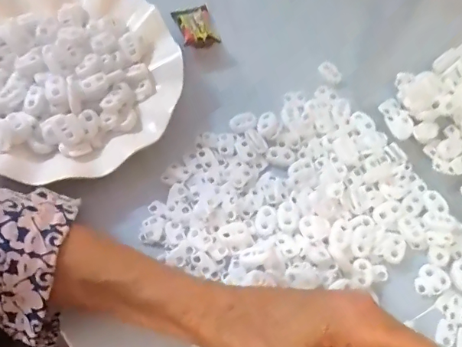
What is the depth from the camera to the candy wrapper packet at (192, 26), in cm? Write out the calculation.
Edge pixels: (187, 9), (204, 48)
True size across the view ≈ 3.6 cm
Size in pixels = sqrt((204 - 187)^2 + (48 - 9)^2) = 43 px
Focal length ≈ 450 px
Distance = focal length * true size / size in pixels = 450 * 3.6 / 43 = 37.7 cm
